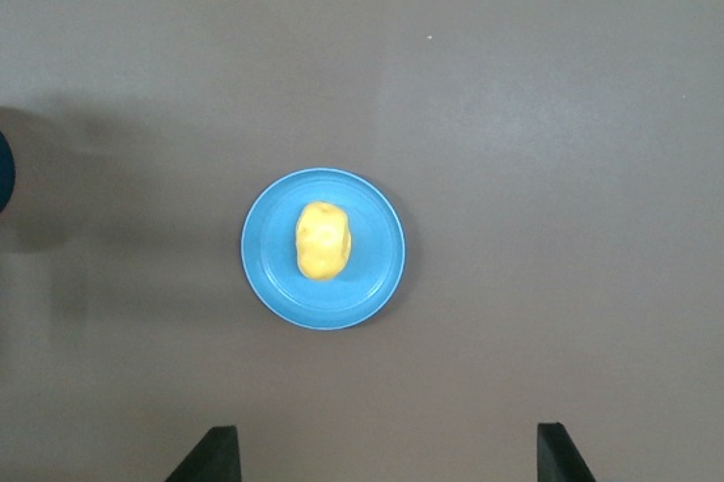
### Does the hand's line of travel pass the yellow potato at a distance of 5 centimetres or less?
no

